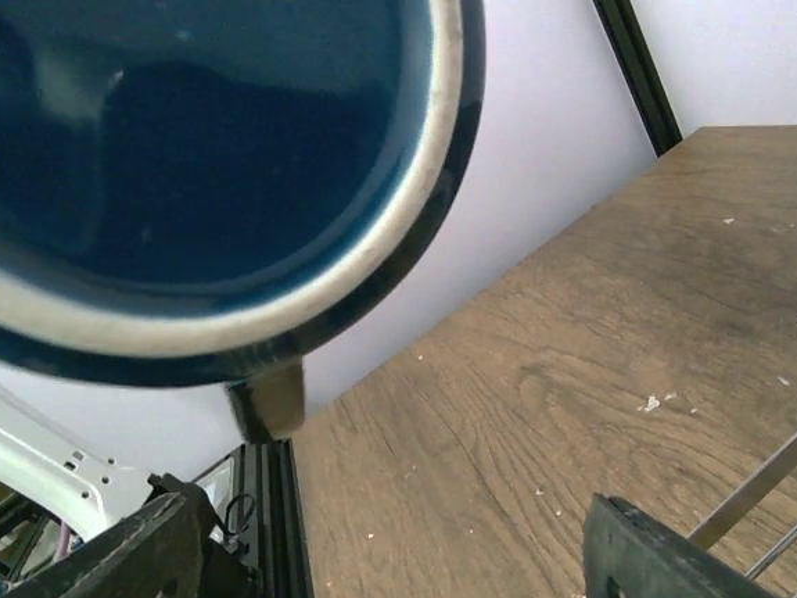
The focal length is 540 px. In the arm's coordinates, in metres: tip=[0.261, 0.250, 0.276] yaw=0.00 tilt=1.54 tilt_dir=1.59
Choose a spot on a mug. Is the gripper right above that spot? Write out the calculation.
Mug: pixel (189, 186)
Going straight down, the gripper lands at: (391, 528)
Error right in the image ≈ 0.011 m (as if seen from straight overhead; perspective puts the point's pixel left of the landing spot)
Error up in the image ≈ -0.002 m
Image right, in the arm's axes = (cos(yaw), sin(yaw)) = (cos(0.00), sin(0.00)) = (1.000, 0.000)
Image up, in the arm's axes = (-sin(yaw), cos(yaw)) = (0.000, 1.000)
Move = error right × image right + error up × image up = 0.011 × (1.000, 0.000) + (-0.002) × (0.000, 1.000) = (0.011, -0.002) m
New position = tip + move = (0.261, 0.250) + (0.011, -0.002) = (0.272, 0.248) m
Length of the move = √(0.011² + (-0.002)²) = 0.011 m
Lined up (within 0.02 m)? 0.011 < 0.02, so yes
